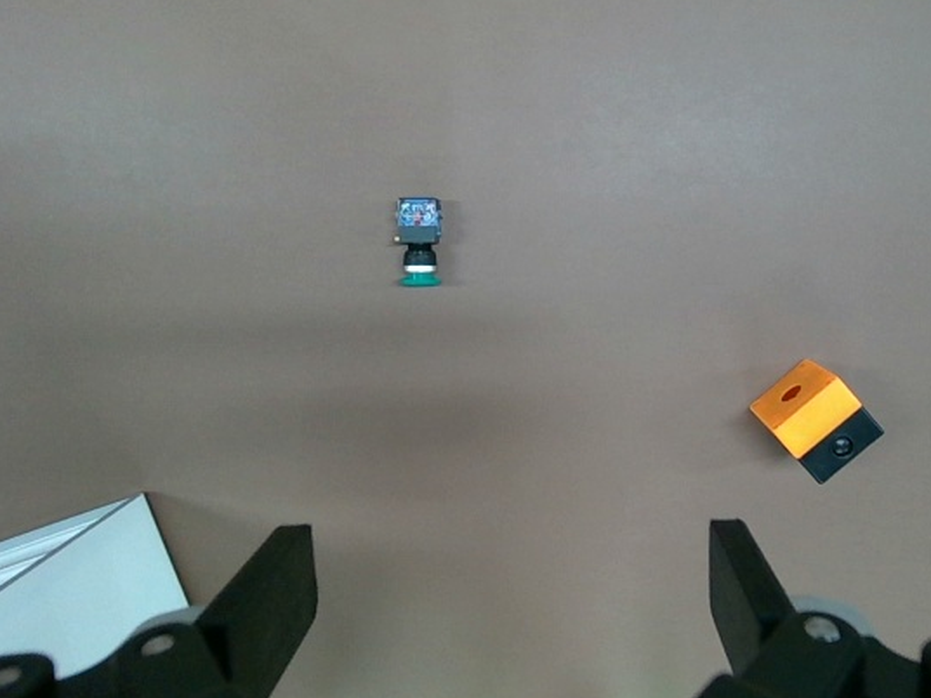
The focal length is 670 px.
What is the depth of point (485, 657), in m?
0.676
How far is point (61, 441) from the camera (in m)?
0.646
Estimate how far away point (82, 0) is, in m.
0.597
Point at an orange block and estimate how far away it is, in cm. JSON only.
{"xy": [808, 403], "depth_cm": 56.5}
